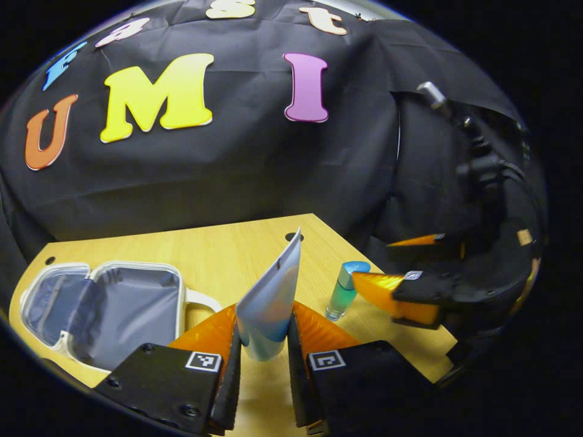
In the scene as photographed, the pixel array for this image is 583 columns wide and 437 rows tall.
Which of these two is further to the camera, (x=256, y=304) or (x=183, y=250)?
(x=183, y=250)

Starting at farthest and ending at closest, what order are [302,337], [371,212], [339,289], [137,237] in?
[371,212]
[137,237]
[339,289]
[302,337]

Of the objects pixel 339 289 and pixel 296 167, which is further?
pixel 296 167

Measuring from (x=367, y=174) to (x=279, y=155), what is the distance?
36.9cm

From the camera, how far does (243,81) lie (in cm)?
40.1

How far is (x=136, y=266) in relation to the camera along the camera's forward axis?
0.266m

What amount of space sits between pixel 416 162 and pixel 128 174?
97.8cm

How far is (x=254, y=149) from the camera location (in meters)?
0.508

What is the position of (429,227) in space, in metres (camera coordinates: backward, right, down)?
(-0.590, 0.524, 0.037)

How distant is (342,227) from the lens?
77.7 cm

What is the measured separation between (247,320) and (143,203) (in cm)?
54.4

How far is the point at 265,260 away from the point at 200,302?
0.197m

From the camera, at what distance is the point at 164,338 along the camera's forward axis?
0.640 feet

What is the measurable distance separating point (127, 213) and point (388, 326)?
0.731 m

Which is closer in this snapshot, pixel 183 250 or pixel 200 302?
pixel 200 302

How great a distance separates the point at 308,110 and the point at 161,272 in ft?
2.015

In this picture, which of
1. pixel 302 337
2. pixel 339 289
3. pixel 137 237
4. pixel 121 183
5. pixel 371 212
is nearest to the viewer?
pixel 302 337

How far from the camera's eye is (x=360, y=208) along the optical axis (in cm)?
76.8

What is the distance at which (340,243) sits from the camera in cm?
52.0

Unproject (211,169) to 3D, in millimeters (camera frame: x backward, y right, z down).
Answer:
(-487, -218, -156)

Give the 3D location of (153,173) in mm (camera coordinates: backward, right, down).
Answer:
(-417, -372, -145)

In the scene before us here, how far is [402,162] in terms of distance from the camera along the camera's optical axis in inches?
26.65

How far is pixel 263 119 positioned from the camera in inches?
18.87
